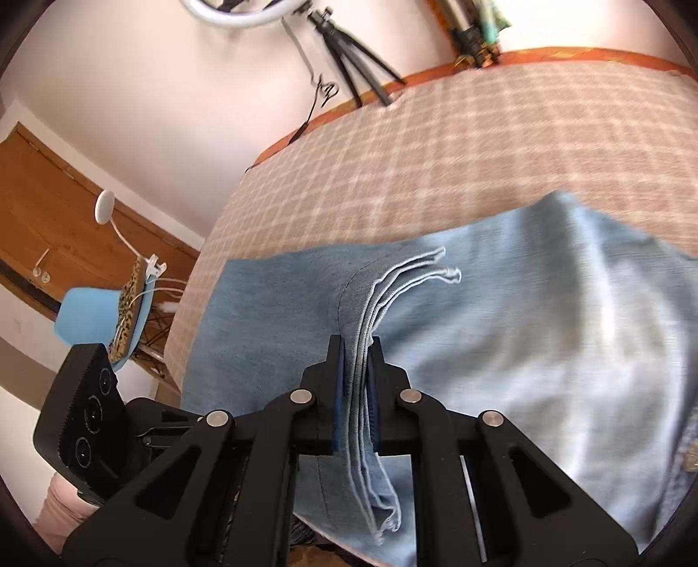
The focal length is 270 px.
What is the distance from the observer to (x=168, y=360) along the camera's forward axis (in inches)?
18.87

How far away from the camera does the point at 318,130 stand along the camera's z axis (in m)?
0.48

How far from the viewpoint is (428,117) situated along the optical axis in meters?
0.30

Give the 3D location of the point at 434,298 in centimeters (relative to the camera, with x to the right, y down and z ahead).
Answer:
(5.5, 1.4, 16.5)

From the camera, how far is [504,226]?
168 millimetres

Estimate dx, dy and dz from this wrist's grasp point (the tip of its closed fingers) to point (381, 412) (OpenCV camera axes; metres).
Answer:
(0.009, 0.004, -0.056)

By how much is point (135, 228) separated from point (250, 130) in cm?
125.2

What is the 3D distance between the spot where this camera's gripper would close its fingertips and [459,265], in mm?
97

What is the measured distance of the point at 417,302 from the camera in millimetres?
166

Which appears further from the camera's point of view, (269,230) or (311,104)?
(311,104)

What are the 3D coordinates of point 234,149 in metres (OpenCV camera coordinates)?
(-0.340, -0.387, 0.706)

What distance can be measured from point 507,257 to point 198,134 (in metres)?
0.88

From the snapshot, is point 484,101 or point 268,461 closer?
point 268,461

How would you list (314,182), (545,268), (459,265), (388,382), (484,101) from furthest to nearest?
1. (314,182)
2. (484,101)
3. (459,265)
4. (545,268)
5. (388,382)

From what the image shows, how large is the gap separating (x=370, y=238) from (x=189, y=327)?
0.40 meters

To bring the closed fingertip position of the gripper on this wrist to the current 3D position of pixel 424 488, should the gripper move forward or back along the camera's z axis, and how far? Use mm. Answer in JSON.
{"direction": "back", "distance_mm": 83}

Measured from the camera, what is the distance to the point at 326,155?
1.319ft

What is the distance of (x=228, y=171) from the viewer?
81.2 cm

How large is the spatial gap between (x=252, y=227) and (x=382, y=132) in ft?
0.88

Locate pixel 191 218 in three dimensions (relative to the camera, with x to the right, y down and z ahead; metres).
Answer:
(-0.821, -0.312, 1.237)

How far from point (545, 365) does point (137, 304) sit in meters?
0.98

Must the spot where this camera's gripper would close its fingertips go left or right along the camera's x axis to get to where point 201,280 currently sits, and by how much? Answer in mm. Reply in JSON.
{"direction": "left", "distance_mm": 308}

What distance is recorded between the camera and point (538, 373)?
0.378 ft

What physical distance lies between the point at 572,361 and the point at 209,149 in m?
0.96

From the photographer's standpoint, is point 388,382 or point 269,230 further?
point 269,230

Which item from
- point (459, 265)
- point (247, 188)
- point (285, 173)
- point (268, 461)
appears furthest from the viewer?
point (247, 188)

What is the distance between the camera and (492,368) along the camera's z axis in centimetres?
13.2
